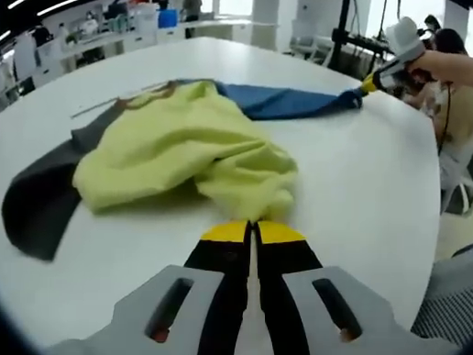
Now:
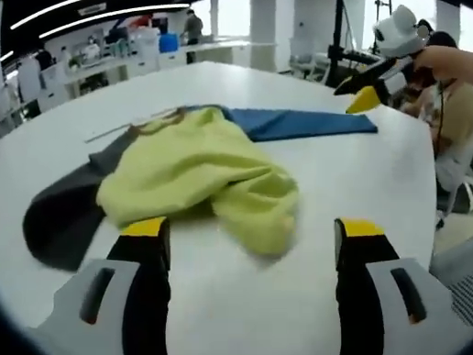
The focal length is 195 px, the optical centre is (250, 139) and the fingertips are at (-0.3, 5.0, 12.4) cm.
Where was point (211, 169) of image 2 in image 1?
[195, 146]
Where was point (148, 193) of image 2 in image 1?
[128, 170]
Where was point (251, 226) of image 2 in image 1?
[240, 208]
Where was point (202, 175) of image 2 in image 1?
[184, 153]
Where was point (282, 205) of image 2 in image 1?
[277, 186]
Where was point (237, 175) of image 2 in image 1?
[224, 151]
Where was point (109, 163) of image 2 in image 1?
[91, 140]
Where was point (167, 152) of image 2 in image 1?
[152, 127]
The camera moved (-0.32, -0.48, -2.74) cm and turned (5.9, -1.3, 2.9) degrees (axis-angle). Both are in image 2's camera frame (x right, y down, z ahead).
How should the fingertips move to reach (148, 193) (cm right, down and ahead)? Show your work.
Same point in image 1: (128, 170)
Lens distortion: too large to triangulate
Depth by eye ≈ 19.7 cm
Right of the camera ≈ -11.9 cm
Down from the camera ≈ 6.2 cm
Offset = (right, down, depth) - fingertips = (-11.9, 6.2, 19.7) - (-0.3, 5.0, 12.4) = (-11.6, 1.2, 7.3) cm
Between the fingers? no
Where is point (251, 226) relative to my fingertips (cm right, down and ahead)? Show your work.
Same point in image 1: (240, 208)
Lens distortion: too large to triangulate
Depth by eye ≈ 16.2 cm
Right of the camera ≈ 0.1 cm
Down from the camera ≈ 7.7 cm
Offset = (right, down, depth) - fingertips = (0.1, 7.7, 16.2) - (-0.3, 5.0, 12.4) = (0.4, 2.7, 3.8) cm
Between the fingers? no
